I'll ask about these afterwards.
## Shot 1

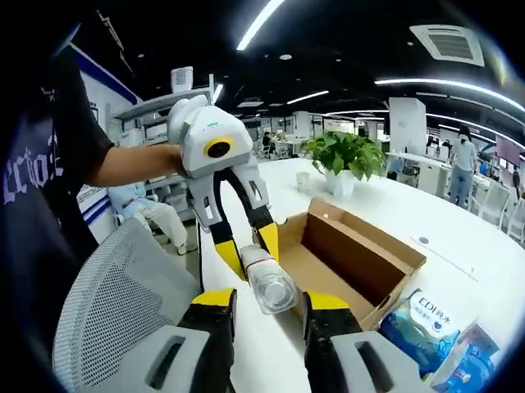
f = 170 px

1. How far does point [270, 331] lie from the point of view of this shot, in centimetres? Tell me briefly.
Approximately 23.8 cm.
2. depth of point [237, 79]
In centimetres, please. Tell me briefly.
319.2 cm.
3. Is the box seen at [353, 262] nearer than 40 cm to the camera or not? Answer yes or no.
yes
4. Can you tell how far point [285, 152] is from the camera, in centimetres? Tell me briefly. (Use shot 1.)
I'd estimate 583.2 cm.
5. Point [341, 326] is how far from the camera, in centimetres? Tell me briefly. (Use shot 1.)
Roughly 6.2 cm from the viewpoint.
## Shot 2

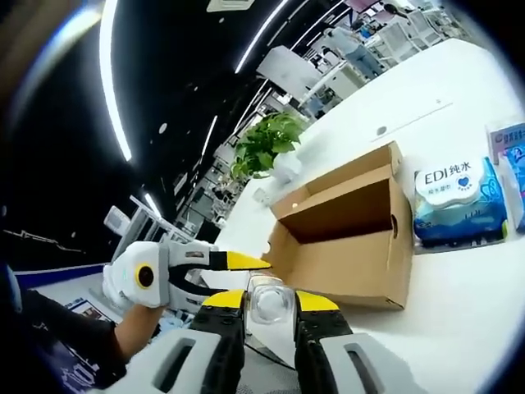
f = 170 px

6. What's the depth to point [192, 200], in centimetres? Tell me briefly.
Its depth is about 536.2 cm.
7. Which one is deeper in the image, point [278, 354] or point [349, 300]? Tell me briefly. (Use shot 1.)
Point [349, 300] is more distant.
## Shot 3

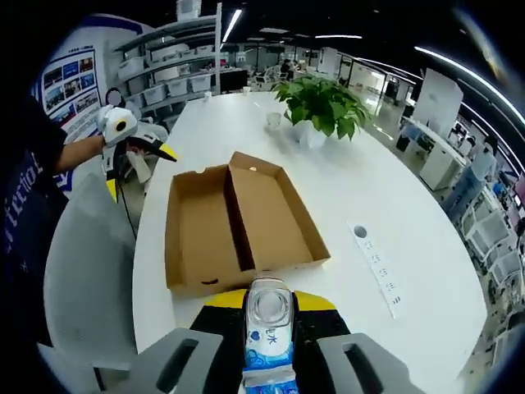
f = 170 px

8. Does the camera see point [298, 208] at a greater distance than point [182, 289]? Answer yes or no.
yes
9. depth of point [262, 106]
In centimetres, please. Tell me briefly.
Roughly 105.5 cm.
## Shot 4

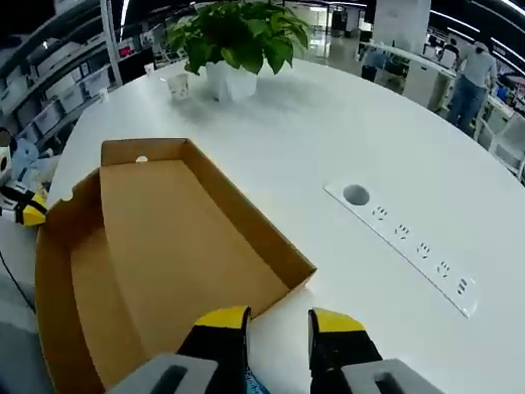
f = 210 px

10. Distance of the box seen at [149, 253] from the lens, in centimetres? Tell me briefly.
That's 17.7 cm.
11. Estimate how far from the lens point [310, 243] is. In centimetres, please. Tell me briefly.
Somewhere near 25.0 cm.
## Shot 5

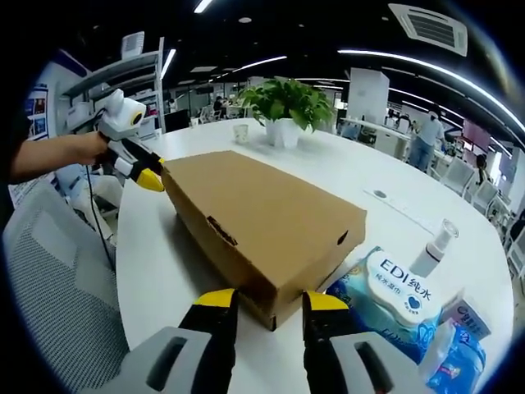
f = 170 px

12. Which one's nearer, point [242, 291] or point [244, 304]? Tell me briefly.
Point [242, 291] is closer to the camera.
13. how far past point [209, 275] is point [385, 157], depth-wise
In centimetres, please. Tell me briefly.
Close to 52.8 cm.
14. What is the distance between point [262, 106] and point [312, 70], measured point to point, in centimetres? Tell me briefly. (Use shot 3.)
Close to 530.2 cm.
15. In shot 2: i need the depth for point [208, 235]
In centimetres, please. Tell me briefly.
Roughly 267.5 cm from the viewpoint.
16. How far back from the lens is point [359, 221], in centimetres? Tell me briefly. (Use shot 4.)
That's 26.6 cm.
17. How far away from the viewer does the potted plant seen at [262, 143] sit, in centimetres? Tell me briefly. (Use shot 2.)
66.6 cm, roughly.
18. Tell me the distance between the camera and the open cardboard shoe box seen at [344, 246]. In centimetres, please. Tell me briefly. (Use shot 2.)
Maybe 30.8 cm.
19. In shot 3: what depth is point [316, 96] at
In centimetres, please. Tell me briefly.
Maybe 49.5 cm.
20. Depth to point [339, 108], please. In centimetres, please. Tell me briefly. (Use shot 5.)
Roughly 474.4 cm from the viewpoint.
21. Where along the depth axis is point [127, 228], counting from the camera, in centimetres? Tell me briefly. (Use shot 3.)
It's about 35.1 cm away.
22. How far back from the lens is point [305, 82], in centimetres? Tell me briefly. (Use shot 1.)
Estimated at 364.1 cm.
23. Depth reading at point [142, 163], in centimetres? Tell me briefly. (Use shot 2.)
Around 278.8 cm.
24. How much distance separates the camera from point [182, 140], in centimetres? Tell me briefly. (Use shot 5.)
Maybe 85.7 cm.
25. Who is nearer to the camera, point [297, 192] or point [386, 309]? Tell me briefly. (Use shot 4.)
Point [386, 309], it seems.
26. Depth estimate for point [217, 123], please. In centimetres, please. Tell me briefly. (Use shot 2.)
496.7 cm.
